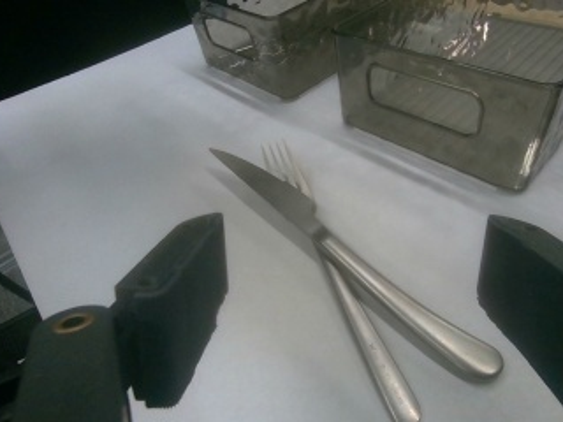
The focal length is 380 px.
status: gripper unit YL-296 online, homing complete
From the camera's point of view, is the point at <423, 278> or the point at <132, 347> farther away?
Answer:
point at <423, 278>
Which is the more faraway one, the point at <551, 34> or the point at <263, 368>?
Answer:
point at <551, 34>
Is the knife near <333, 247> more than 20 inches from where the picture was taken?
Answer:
No.
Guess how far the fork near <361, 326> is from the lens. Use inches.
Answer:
7.5
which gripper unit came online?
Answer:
Unit YL-296
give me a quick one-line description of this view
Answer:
A knife lies crossed over a fork on a white surface, with two translucent bins behind them and dark gripper fingers at the left and right edges.
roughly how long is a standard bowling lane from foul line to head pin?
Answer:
It's about 60 feet, or roughly 18.3 meters.
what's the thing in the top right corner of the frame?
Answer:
It's a clear, smoky-tinted plastic bin with a cutout-style handle on its side.
